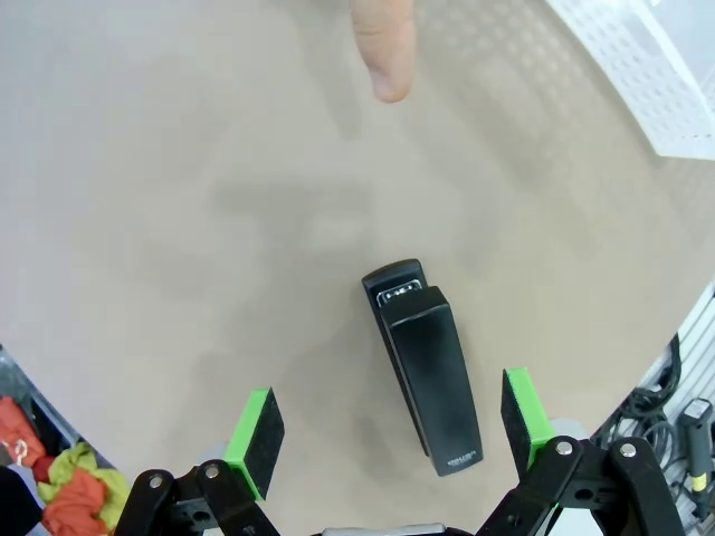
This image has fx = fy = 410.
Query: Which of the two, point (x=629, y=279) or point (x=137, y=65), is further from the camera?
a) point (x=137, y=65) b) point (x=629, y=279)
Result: b) point (x=629, y=279)
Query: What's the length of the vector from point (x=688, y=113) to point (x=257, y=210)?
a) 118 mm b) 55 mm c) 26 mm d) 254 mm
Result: d) 254 mm
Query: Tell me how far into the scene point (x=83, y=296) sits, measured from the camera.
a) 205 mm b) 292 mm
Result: a) 205 mm
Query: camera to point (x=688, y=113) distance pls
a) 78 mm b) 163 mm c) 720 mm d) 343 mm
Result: b) 163 mm
